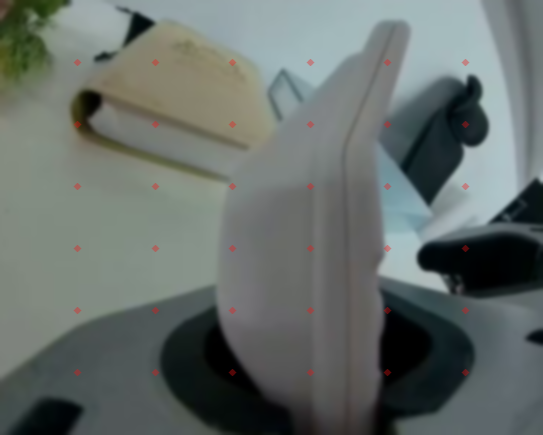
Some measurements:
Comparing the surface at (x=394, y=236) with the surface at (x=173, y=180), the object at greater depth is the surface at (x=394, y=236).
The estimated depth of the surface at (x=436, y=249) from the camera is 14.2 centimetres.
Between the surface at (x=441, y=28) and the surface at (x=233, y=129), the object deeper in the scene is the surface at (x=441, y=28).
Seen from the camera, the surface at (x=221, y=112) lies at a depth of 17.1 centimetres.
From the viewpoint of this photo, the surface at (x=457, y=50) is 37.9 centimetres away.
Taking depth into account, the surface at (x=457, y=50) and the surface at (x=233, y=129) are 72.8 centimetres apart.
